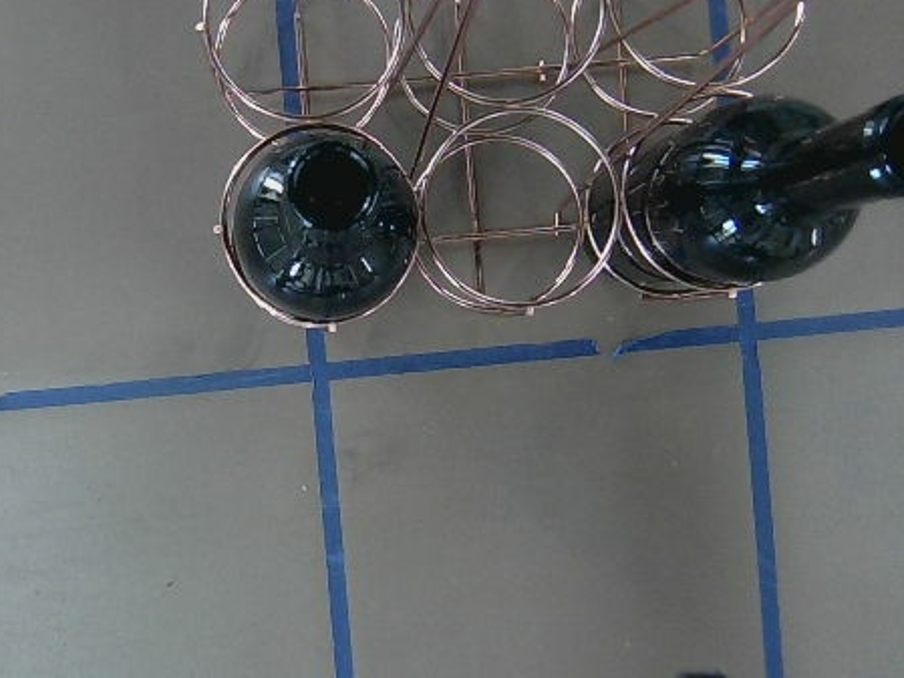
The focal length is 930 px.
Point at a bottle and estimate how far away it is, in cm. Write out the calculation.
Location: (760, 186)
Edges: (780, 99), (783, 276)
Apparent size = sqrt((783 - 780)**2 + (276 - 99)**2) = 177 px
Actual size ~ 6.6 cm
Distance from the camera = focal length * actual size / apparent size = 930 * 6.6 / 177 = 34.7 cm
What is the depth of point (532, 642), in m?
0.518
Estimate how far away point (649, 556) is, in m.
0.517
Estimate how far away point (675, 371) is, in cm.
51.5
